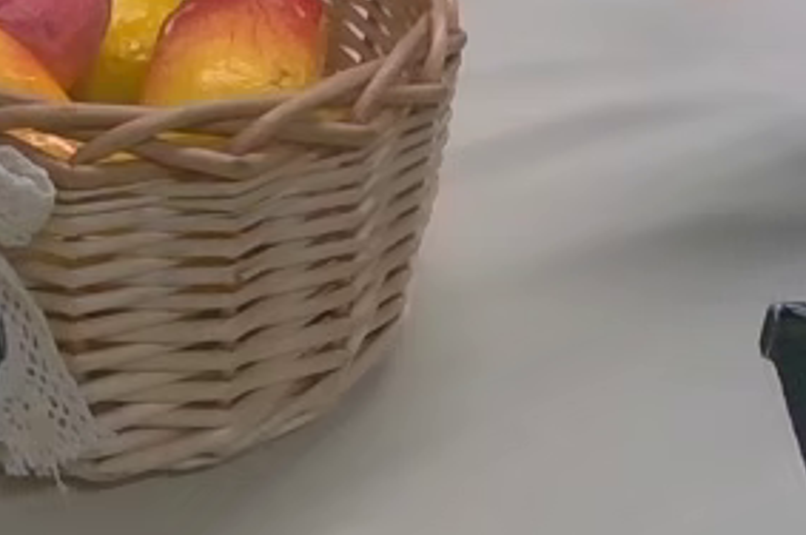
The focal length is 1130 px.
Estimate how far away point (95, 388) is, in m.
0.246
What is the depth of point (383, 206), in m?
0.250
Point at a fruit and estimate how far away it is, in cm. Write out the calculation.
Pixel: (249, 38)
Opposite edges: (160, 43), (324, 26)
Span in the image = √((324 − 160)² + (43 − 26)²) = 165 px
Real span ≈ 4.5 cm
Depth = focal length × real span ÷ span in the image = 1130 × 4.5 ÷ 165 = 30.8 cm
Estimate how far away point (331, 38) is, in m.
0.374
